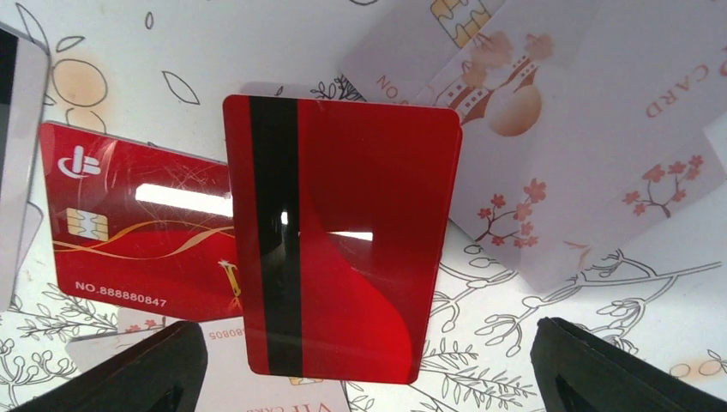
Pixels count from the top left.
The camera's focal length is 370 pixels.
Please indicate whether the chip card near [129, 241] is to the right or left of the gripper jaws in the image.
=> left
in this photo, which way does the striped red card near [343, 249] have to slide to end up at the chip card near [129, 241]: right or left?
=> left
